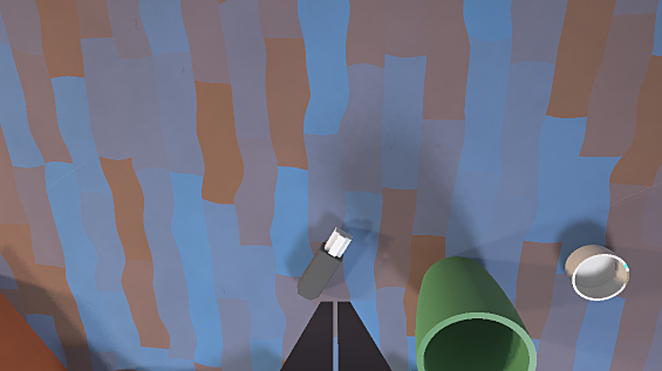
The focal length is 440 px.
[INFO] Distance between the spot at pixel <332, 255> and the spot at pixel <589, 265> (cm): 16
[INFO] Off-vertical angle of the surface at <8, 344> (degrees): 0
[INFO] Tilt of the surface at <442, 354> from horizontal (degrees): 85
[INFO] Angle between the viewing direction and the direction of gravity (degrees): 19
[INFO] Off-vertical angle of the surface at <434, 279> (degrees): 8
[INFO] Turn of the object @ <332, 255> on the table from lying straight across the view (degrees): 61
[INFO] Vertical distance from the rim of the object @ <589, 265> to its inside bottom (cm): 1
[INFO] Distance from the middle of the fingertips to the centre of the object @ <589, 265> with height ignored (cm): 16
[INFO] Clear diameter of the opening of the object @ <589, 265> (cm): 3
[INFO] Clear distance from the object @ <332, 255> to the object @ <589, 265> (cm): 13
